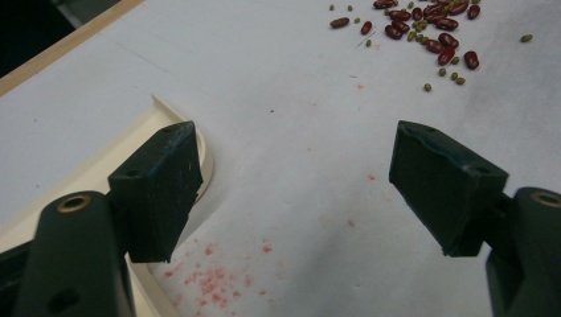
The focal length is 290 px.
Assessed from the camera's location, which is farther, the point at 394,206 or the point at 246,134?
the point at 246,134

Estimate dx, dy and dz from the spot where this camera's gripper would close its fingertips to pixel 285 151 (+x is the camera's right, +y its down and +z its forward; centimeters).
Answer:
(-0.2, 0.0, 7.5)

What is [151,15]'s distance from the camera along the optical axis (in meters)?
0.332

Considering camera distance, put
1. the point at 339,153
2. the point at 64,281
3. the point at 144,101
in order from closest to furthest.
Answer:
the point at 64,281 < the point at 339,153 < the point at 144,101

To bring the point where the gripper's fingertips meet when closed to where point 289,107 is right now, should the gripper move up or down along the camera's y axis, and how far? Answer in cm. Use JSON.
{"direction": "up", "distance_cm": 3.1}

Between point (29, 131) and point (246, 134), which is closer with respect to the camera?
point (246, 134)

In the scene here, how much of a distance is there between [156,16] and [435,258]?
35.7cm

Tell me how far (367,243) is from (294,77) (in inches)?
5.28

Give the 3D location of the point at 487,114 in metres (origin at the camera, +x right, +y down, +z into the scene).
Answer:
(0.120, -0.026, 0.165)

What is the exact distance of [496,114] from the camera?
0.164m

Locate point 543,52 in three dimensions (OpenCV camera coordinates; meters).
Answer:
(0.166, -0.068, 0.181)

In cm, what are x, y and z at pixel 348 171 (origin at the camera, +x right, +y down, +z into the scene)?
(3.9, 0.7, 16.5)

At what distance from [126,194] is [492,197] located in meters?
0.095

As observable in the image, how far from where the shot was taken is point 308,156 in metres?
0.177

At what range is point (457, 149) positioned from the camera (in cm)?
8.4

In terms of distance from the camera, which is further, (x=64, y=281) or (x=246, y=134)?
(x=246, y=134)

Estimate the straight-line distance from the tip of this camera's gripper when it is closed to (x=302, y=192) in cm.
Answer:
6.2

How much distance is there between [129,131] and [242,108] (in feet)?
0.301

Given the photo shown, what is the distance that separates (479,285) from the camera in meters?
0.122

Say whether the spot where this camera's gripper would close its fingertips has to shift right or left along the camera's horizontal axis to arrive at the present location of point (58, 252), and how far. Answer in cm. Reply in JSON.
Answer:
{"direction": "left", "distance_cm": 4.9}

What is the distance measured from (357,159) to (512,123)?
0.286 feet

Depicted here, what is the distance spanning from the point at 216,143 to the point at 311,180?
0.074 meters

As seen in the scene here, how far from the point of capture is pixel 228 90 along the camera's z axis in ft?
0.748

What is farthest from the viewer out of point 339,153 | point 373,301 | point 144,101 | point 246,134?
point 144,101

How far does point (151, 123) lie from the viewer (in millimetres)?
221

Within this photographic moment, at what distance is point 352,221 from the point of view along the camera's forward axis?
14.9cm

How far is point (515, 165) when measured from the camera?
5.75 inches
